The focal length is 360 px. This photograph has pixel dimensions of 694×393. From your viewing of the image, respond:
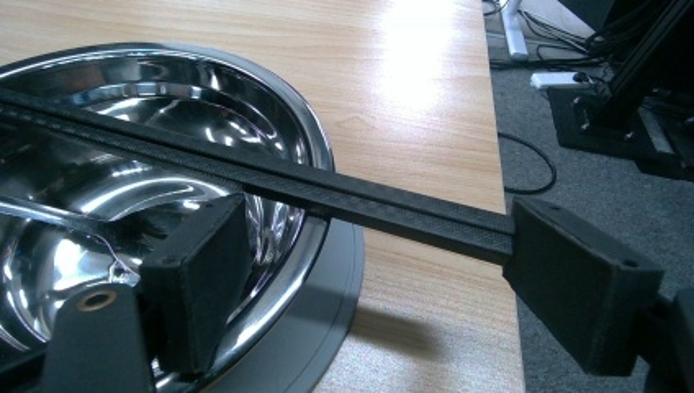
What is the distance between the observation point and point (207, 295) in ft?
0.218

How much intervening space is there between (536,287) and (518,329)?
2.49 inches

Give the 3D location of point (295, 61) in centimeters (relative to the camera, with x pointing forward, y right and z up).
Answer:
(22.7, -3.2, 8.6)

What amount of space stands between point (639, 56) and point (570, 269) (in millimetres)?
1298

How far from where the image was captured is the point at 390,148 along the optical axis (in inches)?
7.26

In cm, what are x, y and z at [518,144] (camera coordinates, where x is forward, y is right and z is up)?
(112.8, 54.6, 16.2)

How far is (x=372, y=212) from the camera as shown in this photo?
0.083m

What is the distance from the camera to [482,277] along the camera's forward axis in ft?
0.469

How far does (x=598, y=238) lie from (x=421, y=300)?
0.250 ft

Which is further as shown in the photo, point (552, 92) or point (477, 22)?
point (552, 92)

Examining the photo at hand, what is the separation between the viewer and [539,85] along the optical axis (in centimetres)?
129.6

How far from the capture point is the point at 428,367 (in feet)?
0.397

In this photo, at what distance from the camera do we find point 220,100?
143mm

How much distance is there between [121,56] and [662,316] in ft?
0.581

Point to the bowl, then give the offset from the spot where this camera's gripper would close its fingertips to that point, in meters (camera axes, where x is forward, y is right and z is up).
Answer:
(162,162), offset (-0.020, -0.056, 0.015)

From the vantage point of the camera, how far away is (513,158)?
1091 millimetres

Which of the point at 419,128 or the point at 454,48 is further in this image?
the point at 454,48

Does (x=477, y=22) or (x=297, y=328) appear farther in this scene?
(x=477, y=22)
